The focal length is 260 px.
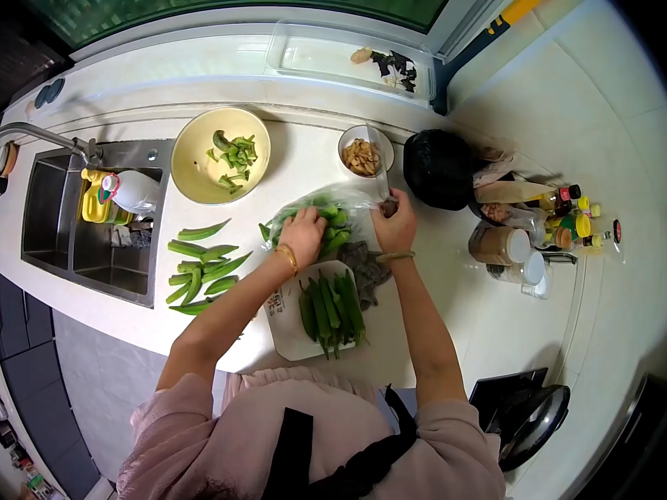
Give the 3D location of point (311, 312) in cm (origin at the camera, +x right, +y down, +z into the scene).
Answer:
(-4.3, 12.5, 50.4)

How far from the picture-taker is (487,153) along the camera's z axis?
0.473 metres

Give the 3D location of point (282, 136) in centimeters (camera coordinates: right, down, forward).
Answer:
(-10.8, -25.2, 52.3)

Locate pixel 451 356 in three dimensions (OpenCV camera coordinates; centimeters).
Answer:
(17.8, 15.5, 32.9)

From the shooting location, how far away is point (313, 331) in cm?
51.5

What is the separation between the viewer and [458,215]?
589 millimetres

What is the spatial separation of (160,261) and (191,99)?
38.5 centimetres

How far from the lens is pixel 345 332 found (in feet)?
1.676

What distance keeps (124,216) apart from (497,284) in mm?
1118

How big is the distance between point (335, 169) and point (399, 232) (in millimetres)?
227

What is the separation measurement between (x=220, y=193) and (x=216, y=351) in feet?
1.062

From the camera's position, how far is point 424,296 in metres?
0.371

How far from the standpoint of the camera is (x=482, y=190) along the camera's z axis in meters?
0.528

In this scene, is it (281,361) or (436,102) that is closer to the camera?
(436,102)

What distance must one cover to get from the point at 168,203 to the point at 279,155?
279 millimetres

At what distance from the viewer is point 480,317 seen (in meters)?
0.606

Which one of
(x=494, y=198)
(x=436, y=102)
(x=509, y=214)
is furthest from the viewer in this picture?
(x=509, y=214)

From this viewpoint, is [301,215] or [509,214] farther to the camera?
[509,214]

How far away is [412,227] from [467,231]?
294mm

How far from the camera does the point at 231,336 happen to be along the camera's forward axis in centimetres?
32.7

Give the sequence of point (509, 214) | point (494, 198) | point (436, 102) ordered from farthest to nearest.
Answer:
point (509, 214)
point (494, 198)
point (436, 102)

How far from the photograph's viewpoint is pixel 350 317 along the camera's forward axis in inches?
19.29
